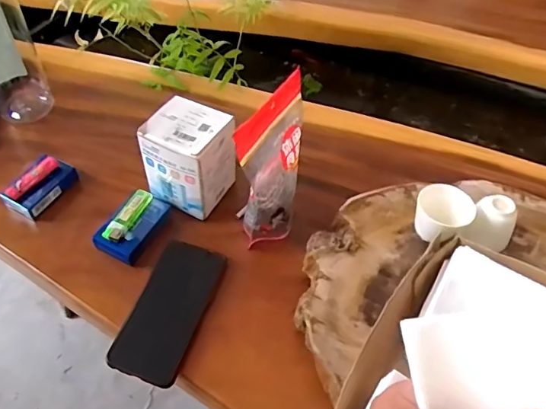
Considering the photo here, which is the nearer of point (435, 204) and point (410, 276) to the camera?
point (410, 276)

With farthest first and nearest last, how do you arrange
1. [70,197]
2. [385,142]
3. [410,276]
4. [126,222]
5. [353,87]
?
[353,87] → [385,142] → [70,197] → [126,222] → [410,276]

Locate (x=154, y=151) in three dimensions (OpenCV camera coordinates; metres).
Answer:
(-0.139, -0.062, 0.546)

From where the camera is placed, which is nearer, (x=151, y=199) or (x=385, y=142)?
(x=151, y=199)

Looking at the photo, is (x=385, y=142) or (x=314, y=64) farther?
(x=314, y=64)

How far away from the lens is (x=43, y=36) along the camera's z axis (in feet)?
3.420

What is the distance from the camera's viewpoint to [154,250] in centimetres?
56.7

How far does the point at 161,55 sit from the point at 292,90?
0.412 meters

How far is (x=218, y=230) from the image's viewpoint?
0.603 m

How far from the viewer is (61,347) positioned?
124.9cm

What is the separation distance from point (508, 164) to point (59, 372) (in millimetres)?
1119

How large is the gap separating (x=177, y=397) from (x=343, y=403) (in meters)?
0.947

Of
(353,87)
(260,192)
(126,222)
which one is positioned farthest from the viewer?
(353,87)

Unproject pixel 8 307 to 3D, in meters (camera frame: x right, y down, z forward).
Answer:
(-0.776, 0.302, 1.310)

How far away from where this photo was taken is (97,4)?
0.754 m

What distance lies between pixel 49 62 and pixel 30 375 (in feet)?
2.765

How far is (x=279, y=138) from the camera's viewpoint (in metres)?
0.497

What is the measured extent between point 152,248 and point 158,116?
159 millimetres

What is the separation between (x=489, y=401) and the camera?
27.3cm

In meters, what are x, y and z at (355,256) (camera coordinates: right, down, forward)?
(0.085, 0.055, 0.521)

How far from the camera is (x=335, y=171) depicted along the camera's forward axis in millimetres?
647

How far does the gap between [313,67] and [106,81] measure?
42.1 centimetres

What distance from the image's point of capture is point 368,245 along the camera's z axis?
1.743 ft
